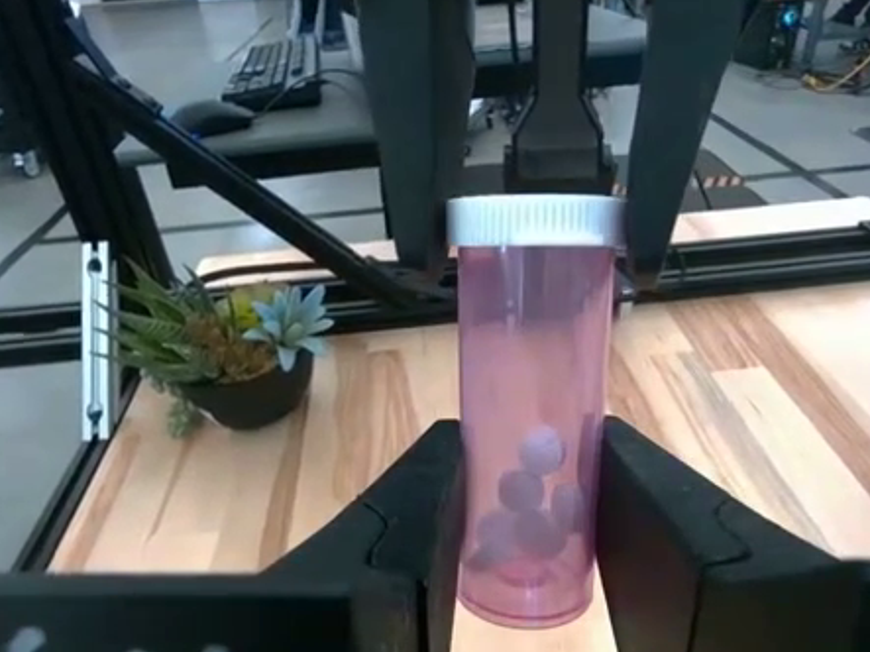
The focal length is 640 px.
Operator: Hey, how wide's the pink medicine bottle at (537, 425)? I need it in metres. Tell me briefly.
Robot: Just about 0.021 meters.
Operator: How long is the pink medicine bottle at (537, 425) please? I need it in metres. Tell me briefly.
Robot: around 0.063 meters
